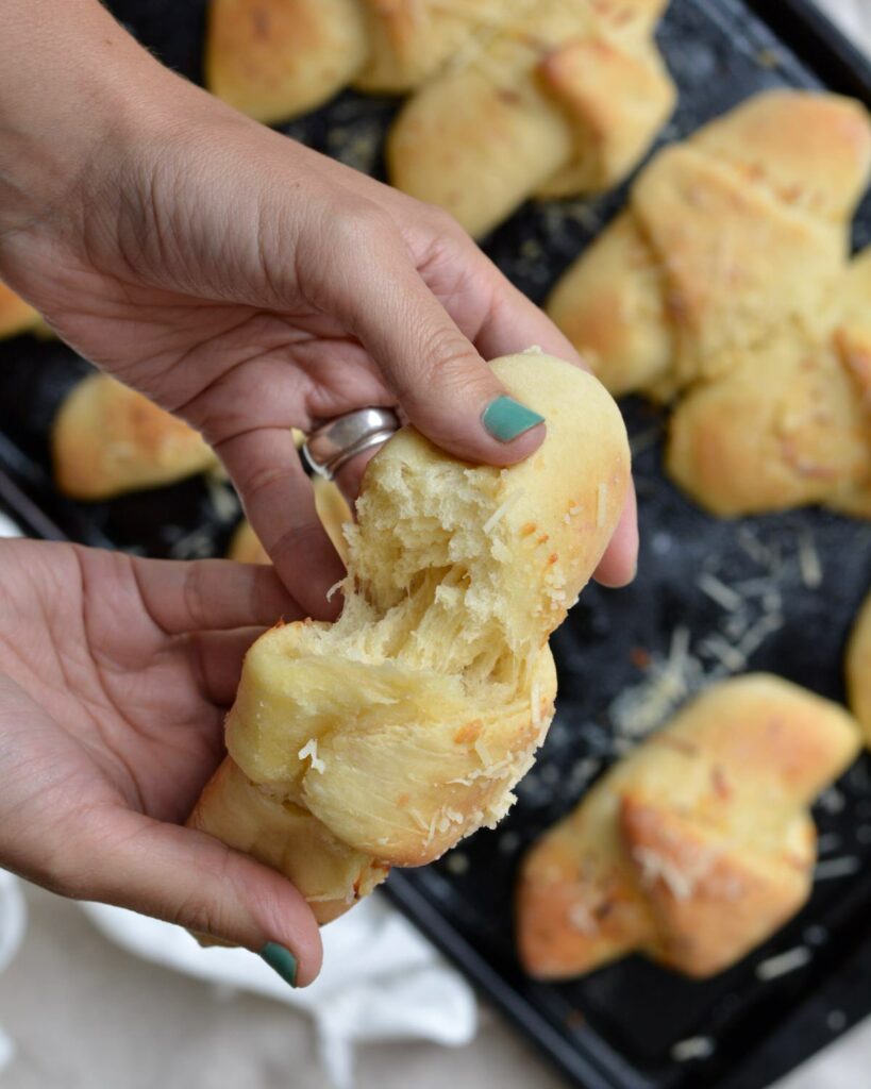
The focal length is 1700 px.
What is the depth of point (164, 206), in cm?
32.8
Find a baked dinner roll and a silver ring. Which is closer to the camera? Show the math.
Baked dinner roll: pixel (424, 652), depth ≈ 30.2 cm
Silver ring: pixel (348, 439), depth ≈ 37.3 cm
Compare the depths: 30.2 < 37.3
Answer: baked dinner roll
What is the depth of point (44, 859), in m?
0.300
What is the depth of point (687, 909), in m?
0.462
